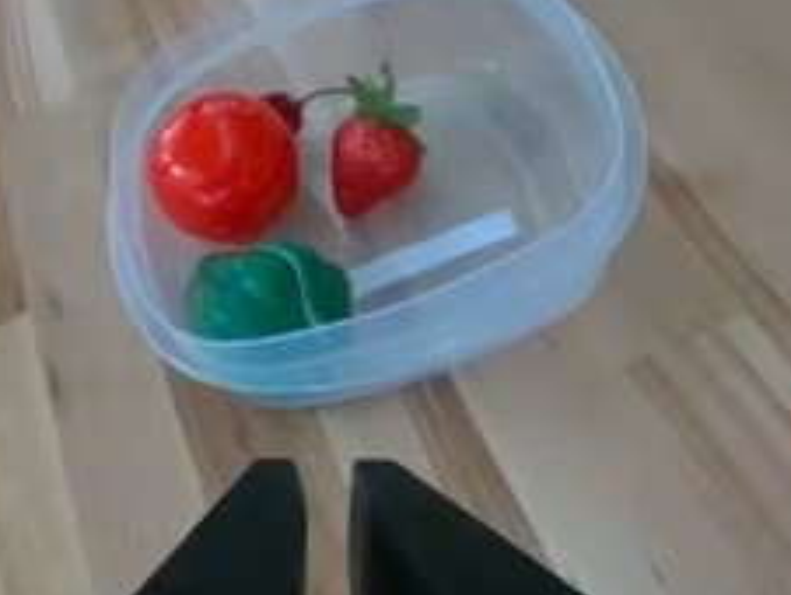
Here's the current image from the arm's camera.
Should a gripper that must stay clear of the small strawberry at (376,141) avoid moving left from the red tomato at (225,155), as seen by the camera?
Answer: no
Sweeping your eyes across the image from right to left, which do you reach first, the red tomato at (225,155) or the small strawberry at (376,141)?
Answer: the small strawberry
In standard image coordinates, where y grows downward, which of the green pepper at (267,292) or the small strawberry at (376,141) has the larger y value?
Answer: the green pepper
